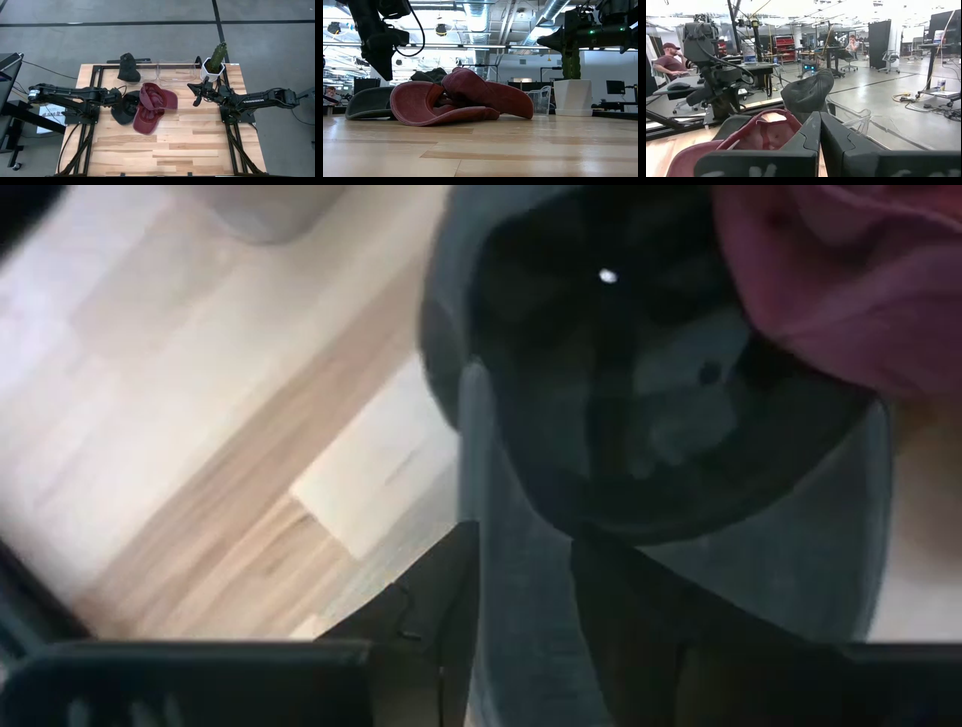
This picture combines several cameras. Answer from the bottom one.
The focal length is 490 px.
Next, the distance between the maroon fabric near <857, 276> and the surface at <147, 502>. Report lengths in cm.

Roughly 27.5 cm.

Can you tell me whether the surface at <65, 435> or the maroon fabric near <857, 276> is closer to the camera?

The maroon fabric near <857, 276>.

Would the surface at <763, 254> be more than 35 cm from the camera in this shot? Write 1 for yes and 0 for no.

0

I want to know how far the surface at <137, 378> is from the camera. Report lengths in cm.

Roughly 21.1 cm.

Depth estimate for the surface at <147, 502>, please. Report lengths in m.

Roughly 0.209 m.

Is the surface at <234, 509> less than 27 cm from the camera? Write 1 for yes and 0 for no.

1

